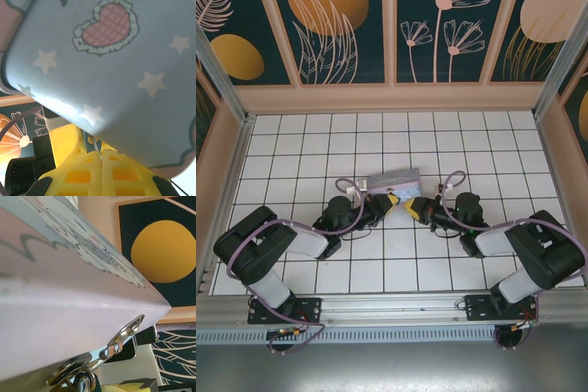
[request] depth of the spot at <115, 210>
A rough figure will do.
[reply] 747 millimeters
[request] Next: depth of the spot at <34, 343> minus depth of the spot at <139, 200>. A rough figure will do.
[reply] -685 millimeters
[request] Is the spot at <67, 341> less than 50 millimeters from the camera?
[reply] No
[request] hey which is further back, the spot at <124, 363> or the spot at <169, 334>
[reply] The spot at <169, 334>
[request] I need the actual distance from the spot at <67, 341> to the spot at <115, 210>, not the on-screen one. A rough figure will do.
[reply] 731 millimeters
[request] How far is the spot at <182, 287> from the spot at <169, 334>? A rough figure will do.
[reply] 130 millimeters
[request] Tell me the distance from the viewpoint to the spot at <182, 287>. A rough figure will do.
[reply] 686 millimeters
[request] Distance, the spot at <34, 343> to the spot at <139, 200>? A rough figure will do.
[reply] 751 millimeters
